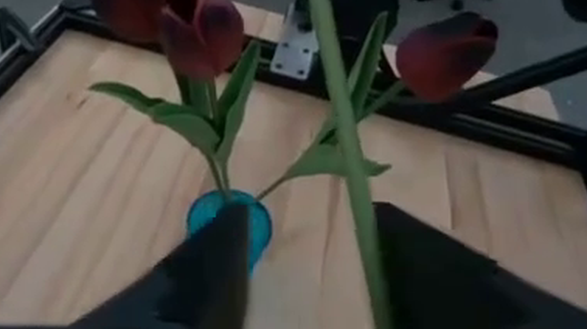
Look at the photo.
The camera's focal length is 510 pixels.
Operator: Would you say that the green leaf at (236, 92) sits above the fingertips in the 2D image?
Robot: Yep.
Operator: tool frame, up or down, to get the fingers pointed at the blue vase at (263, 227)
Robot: The gripper should go down.
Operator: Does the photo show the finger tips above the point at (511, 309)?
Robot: Yep.
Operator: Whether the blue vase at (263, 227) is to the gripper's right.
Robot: Nope
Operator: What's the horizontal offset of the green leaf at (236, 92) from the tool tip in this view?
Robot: Something like 1.1 inches to the left.
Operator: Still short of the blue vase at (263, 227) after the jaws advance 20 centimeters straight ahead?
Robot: Yep
